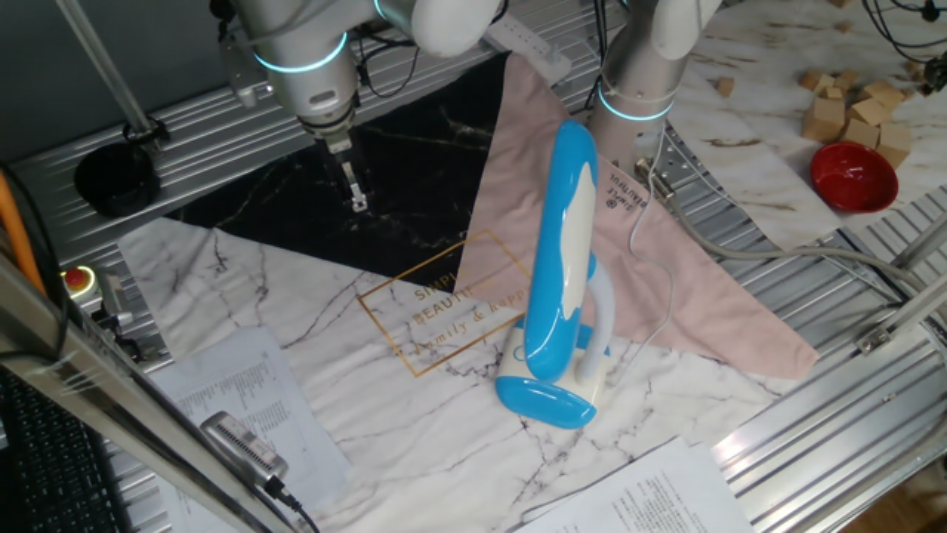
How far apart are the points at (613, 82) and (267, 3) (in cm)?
60.7
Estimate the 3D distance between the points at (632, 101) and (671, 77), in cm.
6.8
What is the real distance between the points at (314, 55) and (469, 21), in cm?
16.5
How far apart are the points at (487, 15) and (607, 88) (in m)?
0.48
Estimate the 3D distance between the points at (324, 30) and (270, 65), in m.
0.08
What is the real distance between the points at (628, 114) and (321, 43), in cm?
57.8
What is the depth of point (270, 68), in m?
0.72
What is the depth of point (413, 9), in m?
0.63
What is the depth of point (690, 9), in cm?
91.3
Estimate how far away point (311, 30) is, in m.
0.67
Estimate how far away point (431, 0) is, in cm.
61.4
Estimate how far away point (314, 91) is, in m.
0.73
